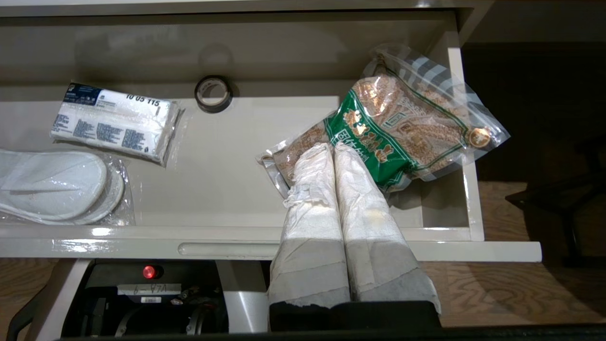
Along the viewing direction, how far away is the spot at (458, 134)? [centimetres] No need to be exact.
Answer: 35 cm
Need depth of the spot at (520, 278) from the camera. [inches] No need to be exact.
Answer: 32 in
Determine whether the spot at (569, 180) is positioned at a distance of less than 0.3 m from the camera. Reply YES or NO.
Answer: NO
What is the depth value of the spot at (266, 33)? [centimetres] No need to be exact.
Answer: 41 cm
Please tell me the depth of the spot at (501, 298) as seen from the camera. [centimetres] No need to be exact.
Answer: 81 cm
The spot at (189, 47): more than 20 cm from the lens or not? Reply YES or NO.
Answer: YES
